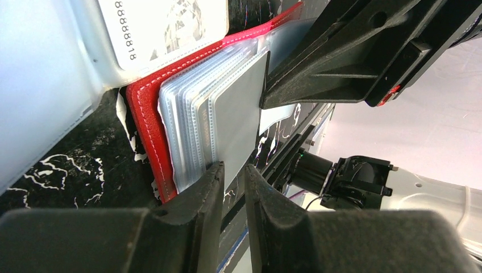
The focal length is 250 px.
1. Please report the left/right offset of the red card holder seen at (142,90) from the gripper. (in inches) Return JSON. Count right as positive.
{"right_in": -1.3}
